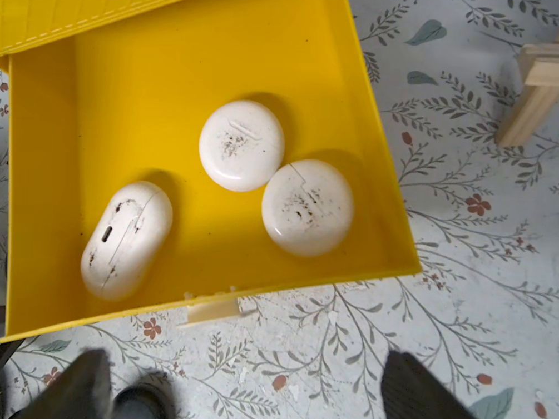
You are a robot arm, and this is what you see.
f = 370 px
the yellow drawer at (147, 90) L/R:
Left.
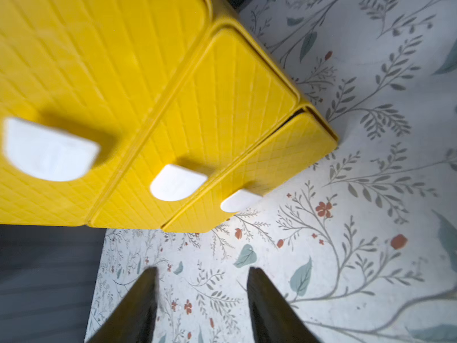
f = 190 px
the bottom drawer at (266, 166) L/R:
Right.
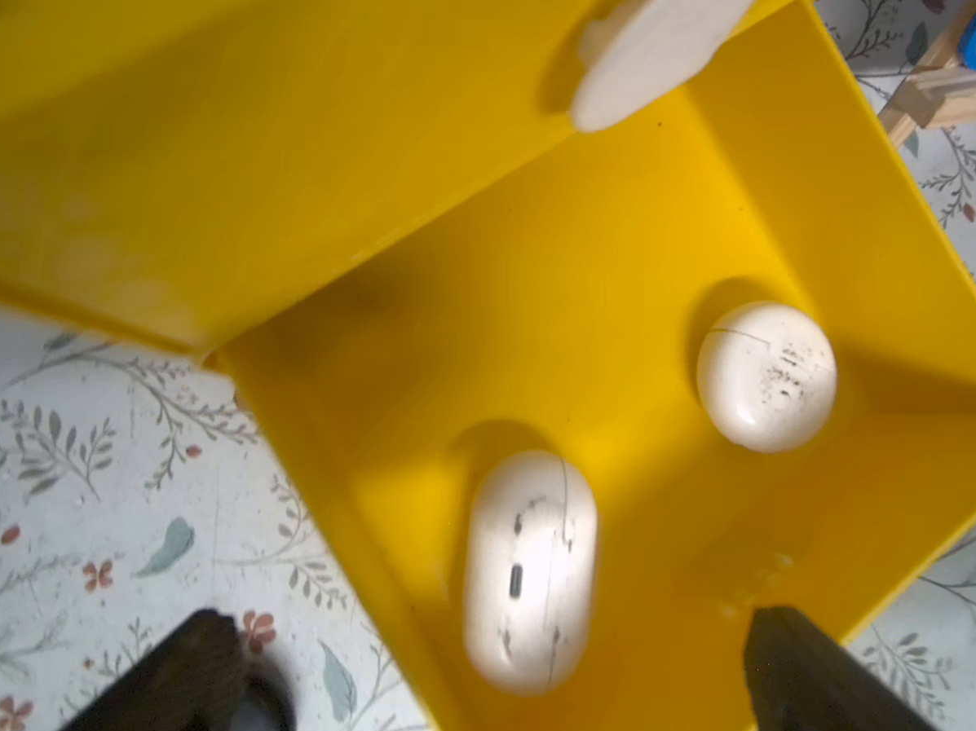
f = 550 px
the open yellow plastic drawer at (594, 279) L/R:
Right.
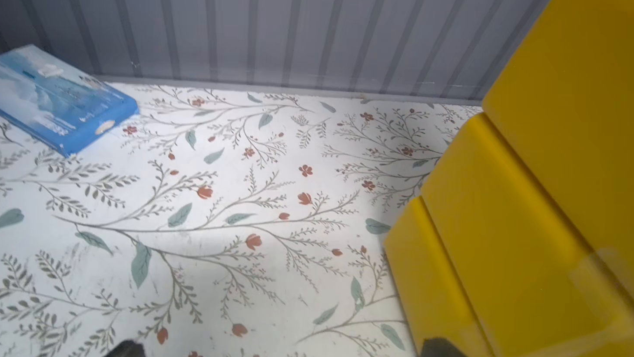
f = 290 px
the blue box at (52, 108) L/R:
Left.
